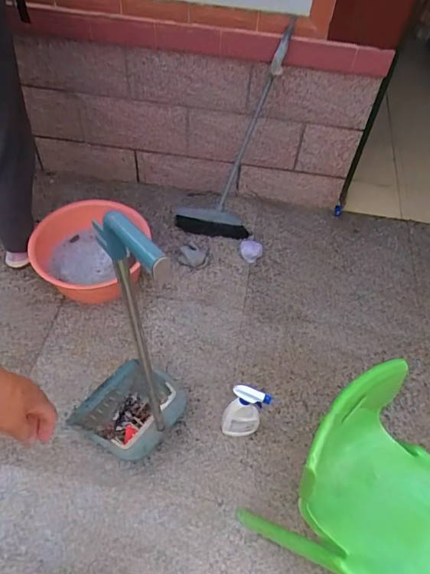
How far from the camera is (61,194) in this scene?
1547 millimetres

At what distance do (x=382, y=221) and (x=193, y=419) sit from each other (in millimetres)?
1021

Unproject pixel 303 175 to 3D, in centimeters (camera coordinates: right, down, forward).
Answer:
(31.4, -39.6, 157.1)

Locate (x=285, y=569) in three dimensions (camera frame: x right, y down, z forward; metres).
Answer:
(0.162, 0.649, 1.014)

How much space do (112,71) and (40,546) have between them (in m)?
1.230

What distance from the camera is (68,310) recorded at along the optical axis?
53.37 inches

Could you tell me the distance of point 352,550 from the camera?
0.817m

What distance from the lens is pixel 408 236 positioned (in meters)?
1.617

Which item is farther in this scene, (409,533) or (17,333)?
(17,333)

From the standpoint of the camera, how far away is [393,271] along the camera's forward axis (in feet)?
5.003

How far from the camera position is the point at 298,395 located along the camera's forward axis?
1.256 meters

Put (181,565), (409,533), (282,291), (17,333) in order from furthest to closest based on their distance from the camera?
(282,291) > (17,333) > (181,565) > (409,533)

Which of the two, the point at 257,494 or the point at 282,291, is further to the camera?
the point at 282,291

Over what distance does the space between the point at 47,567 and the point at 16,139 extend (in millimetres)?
1069

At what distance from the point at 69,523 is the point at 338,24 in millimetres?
1441

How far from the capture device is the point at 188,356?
1311 mm

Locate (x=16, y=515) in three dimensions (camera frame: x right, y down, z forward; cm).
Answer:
(-47.0, 54.1, 104.7)

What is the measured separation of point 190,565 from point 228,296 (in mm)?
743

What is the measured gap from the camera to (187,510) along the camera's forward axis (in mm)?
1076

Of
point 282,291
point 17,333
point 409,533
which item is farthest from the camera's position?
point 282,291

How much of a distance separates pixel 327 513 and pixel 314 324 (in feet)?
2.091

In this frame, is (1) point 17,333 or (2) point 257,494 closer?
(2) point 257,494

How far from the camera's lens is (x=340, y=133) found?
1437 mm
